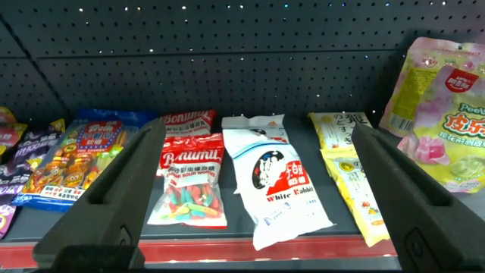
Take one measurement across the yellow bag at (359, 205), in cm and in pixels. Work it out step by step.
Physical size ≈ 18.0 cm
Edge pixels: (338, 152), (375, 243)
Size in pixels = sqrt((375 - 338)^2 + (243 - 152)^2) = 98 px
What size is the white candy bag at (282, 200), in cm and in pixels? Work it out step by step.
Physical size ≈ 18.1 cm
Edge pixels: (260, 134), (294, 237)
Size in pixels = sqrt((294 - 260)^2 + (237 - 134)^2) = 108 px
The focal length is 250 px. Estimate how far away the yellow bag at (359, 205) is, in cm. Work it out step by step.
Depth = focal length * physical size / size in pixels = 250 * 18.0 / 98 = 45.9 cm
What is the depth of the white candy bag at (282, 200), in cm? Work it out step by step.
Depth = focal length * physical size / size in pixels = 250 * 18.1 / 108 = 41.9 cm
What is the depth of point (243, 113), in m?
0.590
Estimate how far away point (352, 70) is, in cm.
51.3
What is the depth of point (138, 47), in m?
0.468
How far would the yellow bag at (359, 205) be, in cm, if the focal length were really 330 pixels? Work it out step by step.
Depth = focal length * physical size / size in pixels = 330 * 18.0 / 98 = 60.6 cm
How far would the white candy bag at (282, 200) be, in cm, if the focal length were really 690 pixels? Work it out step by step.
Depth = focal length * physical size / size in pixels = 690 * 18.1 / 108 = 115.6 cm
